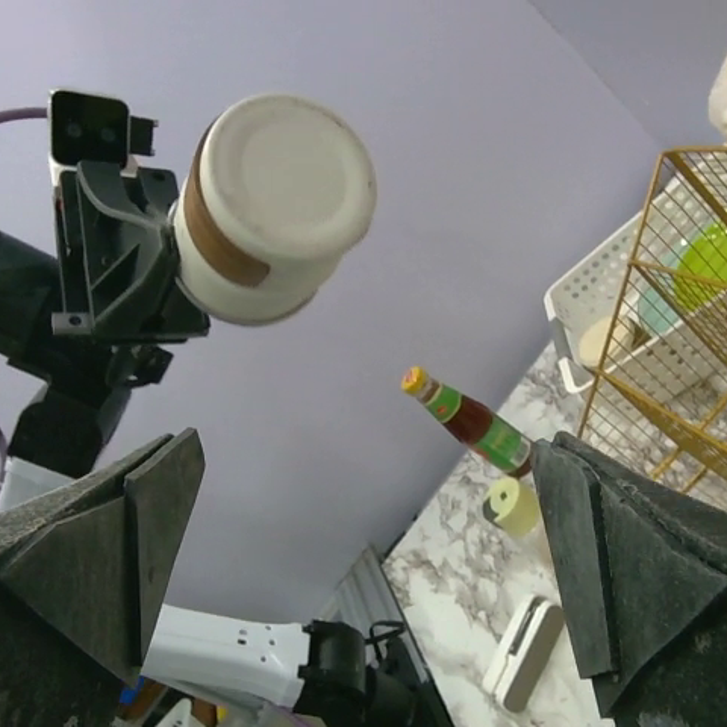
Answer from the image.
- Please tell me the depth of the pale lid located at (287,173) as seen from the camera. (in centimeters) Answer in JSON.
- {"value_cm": 21.3}
